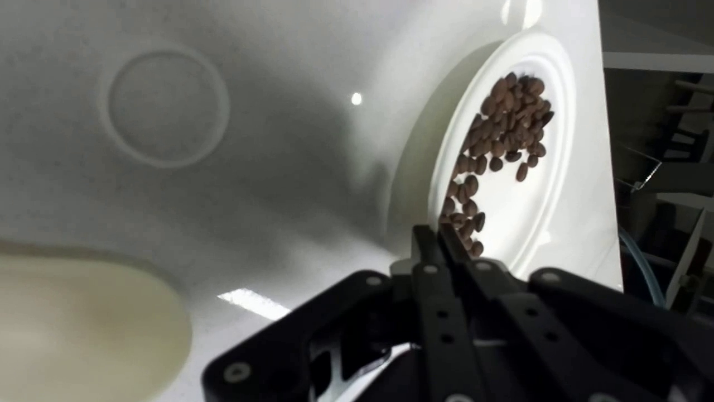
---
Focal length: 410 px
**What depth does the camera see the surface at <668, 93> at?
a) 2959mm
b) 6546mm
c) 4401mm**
c)

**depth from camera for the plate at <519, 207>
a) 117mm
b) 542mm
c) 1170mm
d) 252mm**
d)

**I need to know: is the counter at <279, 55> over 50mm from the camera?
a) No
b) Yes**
b)

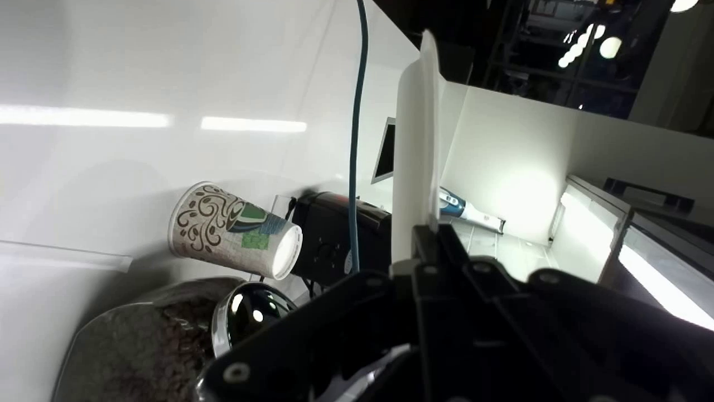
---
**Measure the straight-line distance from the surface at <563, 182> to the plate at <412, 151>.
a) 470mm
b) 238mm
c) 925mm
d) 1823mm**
d)

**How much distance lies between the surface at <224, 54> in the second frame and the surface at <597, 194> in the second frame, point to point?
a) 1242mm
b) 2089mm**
a)

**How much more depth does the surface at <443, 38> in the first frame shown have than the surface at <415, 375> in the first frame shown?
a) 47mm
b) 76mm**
b)

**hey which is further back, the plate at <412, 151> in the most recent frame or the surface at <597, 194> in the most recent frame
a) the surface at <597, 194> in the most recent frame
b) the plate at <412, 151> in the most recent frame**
a)

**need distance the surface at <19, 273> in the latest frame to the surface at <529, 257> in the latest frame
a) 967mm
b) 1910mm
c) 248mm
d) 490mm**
b)

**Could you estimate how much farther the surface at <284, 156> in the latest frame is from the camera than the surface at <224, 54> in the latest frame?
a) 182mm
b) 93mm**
a)

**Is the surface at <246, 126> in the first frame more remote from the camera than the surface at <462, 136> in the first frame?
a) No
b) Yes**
a)

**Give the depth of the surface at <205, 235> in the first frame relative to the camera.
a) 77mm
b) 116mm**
b)

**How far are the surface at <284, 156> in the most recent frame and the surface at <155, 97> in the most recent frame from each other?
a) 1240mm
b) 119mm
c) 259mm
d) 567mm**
c)

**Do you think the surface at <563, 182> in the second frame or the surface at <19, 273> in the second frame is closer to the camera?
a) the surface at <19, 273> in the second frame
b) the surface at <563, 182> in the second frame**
a)

